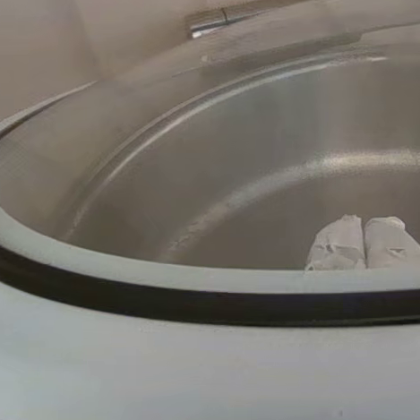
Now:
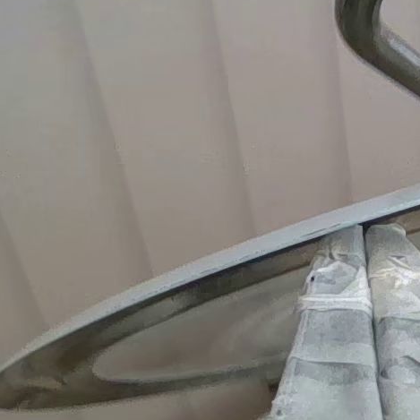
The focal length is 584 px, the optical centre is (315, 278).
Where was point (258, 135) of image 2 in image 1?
out of view
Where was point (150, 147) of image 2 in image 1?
out of view
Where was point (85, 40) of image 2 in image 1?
out of view
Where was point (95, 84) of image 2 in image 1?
out of view
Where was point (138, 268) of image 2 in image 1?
out of view
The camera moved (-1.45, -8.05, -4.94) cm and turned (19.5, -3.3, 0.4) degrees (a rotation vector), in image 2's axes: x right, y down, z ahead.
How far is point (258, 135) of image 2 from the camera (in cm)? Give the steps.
Match in image 1: out of view, so can't triangulate
Estimated depth ≈ 37.6 cm
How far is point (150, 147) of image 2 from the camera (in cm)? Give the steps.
Match in image 1: out of view, so can't triangulate
Estimated depth ≈ 35.5 cm
